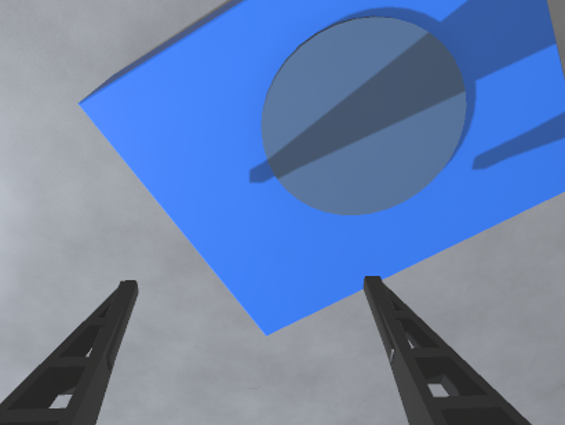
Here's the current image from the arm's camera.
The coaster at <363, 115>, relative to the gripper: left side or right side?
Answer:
Right.
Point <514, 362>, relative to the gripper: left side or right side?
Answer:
Right.
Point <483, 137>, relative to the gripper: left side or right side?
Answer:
Right.
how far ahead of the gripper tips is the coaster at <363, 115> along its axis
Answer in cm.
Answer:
~3.7 cm.
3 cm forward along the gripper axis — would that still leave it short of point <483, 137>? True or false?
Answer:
True.
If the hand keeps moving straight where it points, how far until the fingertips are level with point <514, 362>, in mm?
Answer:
~103 mm.
